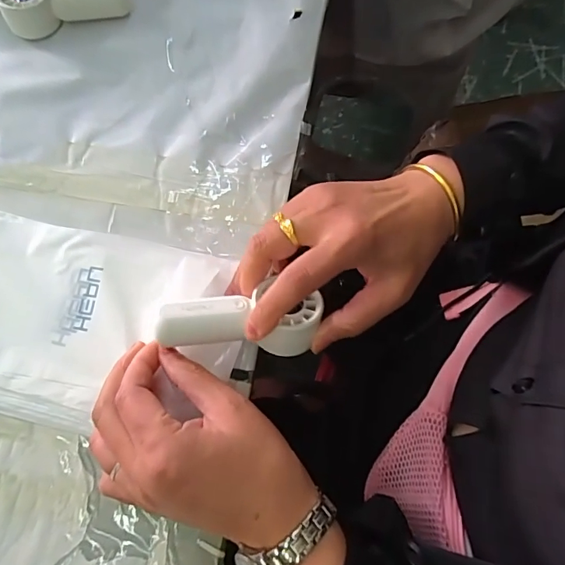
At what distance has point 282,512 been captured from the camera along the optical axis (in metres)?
0.251

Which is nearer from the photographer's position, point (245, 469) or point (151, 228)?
point (245, 469)

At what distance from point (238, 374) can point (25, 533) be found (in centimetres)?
16.7

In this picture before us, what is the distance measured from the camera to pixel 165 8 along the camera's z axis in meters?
0.402

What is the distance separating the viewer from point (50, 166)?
355 millimetres

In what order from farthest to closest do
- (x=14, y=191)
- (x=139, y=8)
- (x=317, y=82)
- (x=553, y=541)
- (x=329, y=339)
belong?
(x=317, y=82)
(x=139, y=8)
(x=14, y=191)
(x=329, y=339)
(x=553, y=541)

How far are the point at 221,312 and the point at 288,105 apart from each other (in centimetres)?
20.5

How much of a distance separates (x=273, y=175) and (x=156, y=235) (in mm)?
108

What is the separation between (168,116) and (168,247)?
12.7 cm

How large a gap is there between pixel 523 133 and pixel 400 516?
27.7 centimetres

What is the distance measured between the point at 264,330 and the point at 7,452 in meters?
0.195

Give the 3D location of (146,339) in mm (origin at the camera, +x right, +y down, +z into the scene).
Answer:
(-98, 40, 320)

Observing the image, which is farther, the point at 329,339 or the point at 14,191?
the point at 14,191

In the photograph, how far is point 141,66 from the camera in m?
0.385

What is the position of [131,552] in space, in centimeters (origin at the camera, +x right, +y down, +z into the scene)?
(-9.6, 16.9, 29.4)

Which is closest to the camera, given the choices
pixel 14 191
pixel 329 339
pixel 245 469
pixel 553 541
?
pixel 553 541

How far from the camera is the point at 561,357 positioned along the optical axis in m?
0.223

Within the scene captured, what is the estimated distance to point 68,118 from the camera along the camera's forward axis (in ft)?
1.203

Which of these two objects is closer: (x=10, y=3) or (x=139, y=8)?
(x=10, y=3)

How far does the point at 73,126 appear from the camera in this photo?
366 millimetres

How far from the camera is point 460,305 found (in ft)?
1.338

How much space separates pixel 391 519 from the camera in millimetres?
317

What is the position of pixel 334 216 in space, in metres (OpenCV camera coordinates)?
(0.031, -0.042, 0.279)
